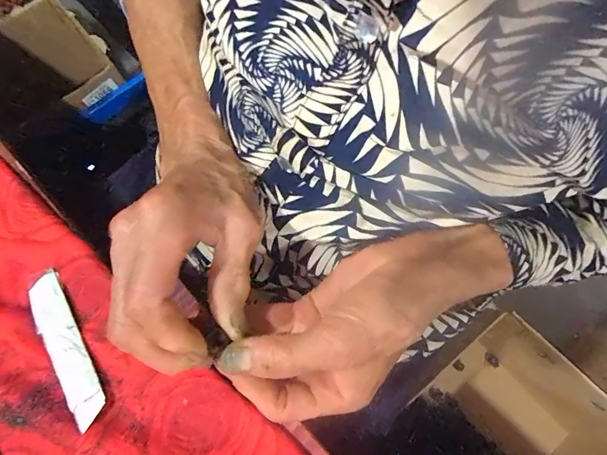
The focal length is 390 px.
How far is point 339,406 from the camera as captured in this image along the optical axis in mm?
209

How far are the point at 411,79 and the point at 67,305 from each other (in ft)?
0.819

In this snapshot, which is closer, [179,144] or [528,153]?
[528,153]

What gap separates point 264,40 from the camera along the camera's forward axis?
0.677ft

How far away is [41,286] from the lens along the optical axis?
259 mm

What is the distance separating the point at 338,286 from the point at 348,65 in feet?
0.401

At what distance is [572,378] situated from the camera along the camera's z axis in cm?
55.9

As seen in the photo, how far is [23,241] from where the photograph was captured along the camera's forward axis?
0.275 m

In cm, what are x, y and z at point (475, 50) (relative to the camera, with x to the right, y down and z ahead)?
(6.6, -6.8, 15.2)

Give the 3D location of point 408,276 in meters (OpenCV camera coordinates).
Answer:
(0.054, 0.025, 0.203)

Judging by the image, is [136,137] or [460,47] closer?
[460,47]

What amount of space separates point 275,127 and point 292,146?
14mm

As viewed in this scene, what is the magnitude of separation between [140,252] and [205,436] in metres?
0.124

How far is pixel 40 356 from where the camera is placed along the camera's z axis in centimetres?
24.9

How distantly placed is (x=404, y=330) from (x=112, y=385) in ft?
0.593

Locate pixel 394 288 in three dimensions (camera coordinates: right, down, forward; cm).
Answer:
(4.6, 3.1, 19.8)

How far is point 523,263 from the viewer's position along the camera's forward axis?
22.9cm

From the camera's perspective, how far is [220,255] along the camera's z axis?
210 millimetres

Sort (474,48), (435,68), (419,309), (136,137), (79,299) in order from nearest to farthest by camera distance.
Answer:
(474,48) < (435,68) < (419,309) < (79,299) < (136,137)

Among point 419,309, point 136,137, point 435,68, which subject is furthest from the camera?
point 136,137

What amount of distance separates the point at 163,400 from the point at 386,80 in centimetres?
22.2

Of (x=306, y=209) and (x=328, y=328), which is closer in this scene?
(x=328, y=328)

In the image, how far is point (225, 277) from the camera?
0.669 feet
